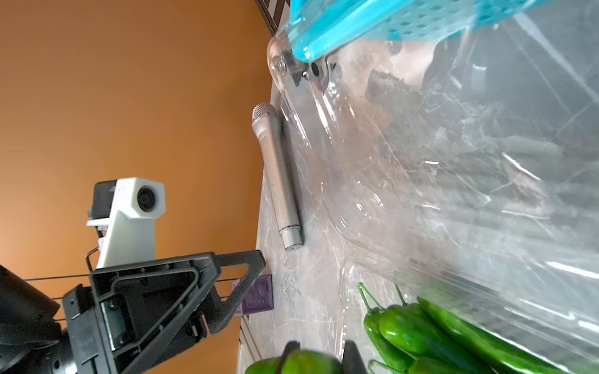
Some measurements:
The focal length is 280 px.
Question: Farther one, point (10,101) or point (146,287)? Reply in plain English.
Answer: Point (10,101) sits farther back.

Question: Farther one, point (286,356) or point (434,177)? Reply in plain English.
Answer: Point (434,177) sits farther back.

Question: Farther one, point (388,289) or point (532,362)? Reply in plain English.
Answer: Point (388,289) sits farther back.

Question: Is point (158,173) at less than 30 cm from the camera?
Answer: no

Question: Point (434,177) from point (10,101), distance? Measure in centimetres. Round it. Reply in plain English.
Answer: Straight line: 57 cm.

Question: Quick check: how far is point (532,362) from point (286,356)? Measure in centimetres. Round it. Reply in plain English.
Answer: roughly 13 cm

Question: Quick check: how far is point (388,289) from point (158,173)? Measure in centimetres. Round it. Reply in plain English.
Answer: I'd say 44 cm.

